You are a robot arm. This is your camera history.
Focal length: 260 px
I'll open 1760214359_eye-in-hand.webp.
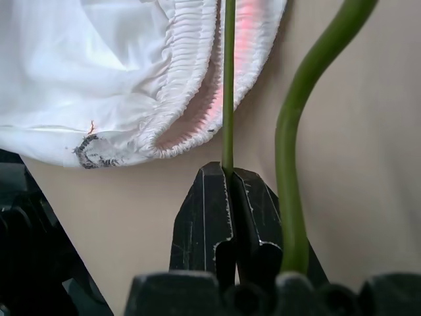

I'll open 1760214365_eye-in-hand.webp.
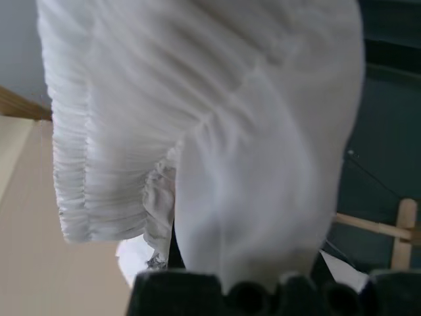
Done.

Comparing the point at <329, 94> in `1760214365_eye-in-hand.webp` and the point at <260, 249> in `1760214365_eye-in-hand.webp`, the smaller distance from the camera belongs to the point at <260, 249> in `1760214365_eye-in-hand.webp`.
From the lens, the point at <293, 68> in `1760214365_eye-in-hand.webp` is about five inches away.
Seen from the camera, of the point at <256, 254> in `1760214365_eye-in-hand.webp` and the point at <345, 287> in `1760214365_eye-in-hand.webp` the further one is the point at <256, 254> in `1760214365_eye-in-hand.webp`.
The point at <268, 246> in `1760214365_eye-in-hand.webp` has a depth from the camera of four inches.
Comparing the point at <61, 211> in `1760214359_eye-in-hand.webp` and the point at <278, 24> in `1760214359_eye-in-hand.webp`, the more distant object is the point at <61, 211> in `1760214359_eye-in-hand.webp`.
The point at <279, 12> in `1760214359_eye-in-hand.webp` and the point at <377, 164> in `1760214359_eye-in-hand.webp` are three inches apart.
